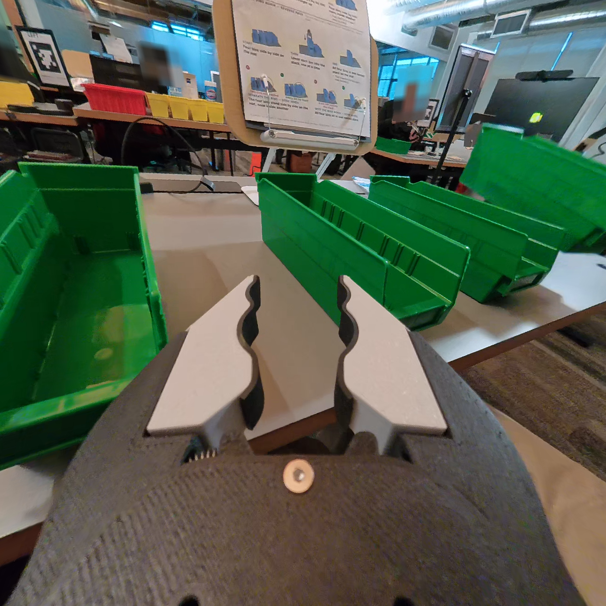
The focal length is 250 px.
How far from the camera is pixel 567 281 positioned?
1.472ft

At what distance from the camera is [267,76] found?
0.457m

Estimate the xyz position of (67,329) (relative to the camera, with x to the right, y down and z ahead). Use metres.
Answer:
(-0.209, 0.024, 0.226)

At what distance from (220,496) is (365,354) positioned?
5.5cm

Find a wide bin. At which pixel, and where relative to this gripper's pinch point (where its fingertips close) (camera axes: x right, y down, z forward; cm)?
(82, 295), offset (-23.0, 0.6, 11.2)

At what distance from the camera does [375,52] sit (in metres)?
0.540

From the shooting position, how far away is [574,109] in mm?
4247

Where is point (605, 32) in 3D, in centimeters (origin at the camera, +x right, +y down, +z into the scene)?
(513.3, -458.6, 431.8)

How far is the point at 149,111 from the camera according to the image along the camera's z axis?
1.448 m

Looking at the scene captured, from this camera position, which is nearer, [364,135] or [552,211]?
[552,211]

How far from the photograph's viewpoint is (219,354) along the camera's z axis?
83 mm

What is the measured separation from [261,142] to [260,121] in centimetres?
3.3

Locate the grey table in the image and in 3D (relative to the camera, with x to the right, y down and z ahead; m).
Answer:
[210, 229], at (-0.160, -0.126, 0.438)

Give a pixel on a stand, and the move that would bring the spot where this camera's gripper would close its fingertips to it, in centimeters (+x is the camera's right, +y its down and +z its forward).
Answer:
[305,72], offset (0.4, -42.3, 32.9)

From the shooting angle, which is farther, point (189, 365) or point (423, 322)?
point (423, 322)

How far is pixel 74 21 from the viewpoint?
4553 mm

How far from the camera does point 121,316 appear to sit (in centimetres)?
24.8

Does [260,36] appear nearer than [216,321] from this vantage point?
No

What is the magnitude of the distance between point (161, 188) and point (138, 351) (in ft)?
1.667

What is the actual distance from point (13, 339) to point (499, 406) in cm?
145.0
